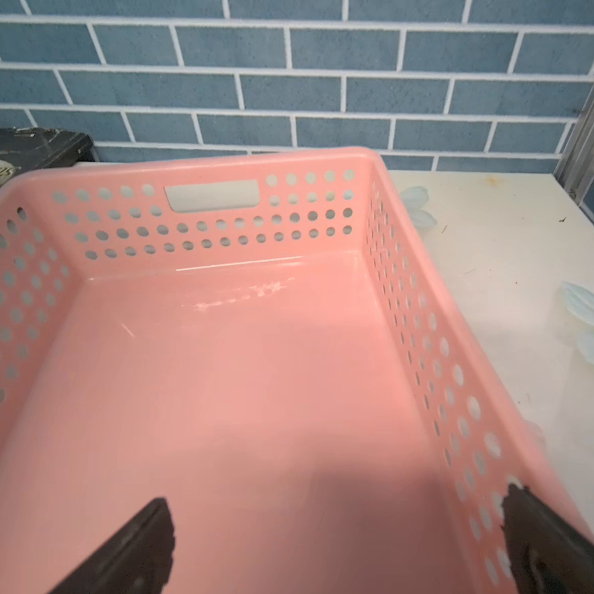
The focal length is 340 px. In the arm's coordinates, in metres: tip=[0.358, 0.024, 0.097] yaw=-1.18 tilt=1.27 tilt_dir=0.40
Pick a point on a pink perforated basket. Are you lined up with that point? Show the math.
Pink perforated basket: pixel (241, 362)
Where the gripper would land if it went straight down: (334, 578)
Error right in the image ≈ -0.065 m
Error up in the image ≈ 0.112 m
Image right, in the arm's axes = (cos(yaw), sin(yaw)) = (cos(-1.18), sin(-1.18)) = (0.381, -0.925)
Image up, in the arm's axes = (-sin(yaw), cos(yaw)) = (0.925, 0.381)
Move = error right × image right + error up × image up = -0.065 × (0.381, -0.925) + 0.112 × (0.925, 0.381) = (0.079, 0.103) m
New position = tip + move = (0.358, 0.024) + (0.079, 0.103) = (0.437, 0.127) m
Length of the move = √(0.079² + 0.103²) = 0.130 m
Lined up (within 0.02 m)? 0.130 ≥ 0.02, so no
